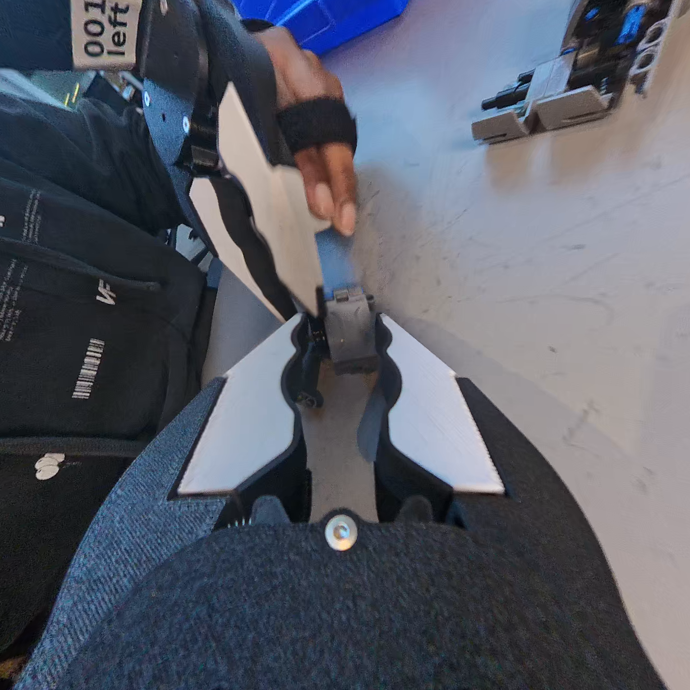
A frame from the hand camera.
(1) please estimate depth for pixel [159, 36]
Report lengths in cm. A rough figure will do.
Solution: 14 centimeters
(2) Distance of pixel [628, 550] from the lens, in cm? A rough figure will do.
Solution: 9 centimeters
(3) How far does pixel [597, 488] lie from the point of view of this shot, in cm? A rough figure will do.
Solution: 10 centimeters
(4) How far is pixel [647, 115] from pixel [570, 319], in cm? A rough figure will do.
Solution: 9 centimeters
(5) How far off is pixel [439, 263] from whoever took this picture, in cm? A rough figure will do.
Solution: 16 centimeters
